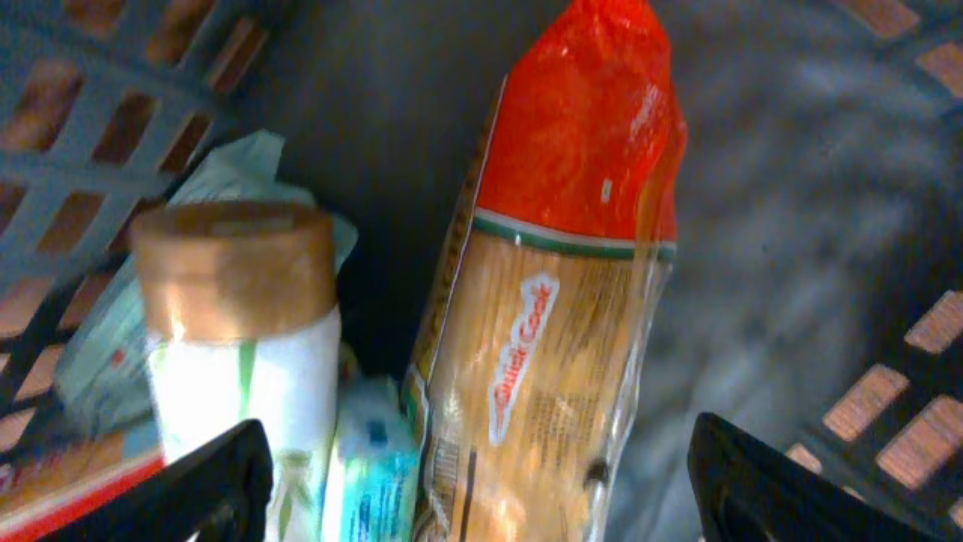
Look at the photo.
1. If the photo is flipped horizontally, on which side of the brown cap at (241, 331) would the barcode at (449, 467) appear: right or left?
left
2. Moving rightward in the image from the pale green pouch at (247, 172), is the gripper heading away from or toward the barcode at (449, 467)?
toward
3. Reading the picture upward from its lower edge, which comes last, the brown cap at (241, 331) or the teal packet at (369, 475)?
the brown cap
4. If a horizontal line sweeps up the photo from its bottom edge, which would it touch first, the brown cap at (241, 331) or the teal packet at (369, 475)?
the teal packet
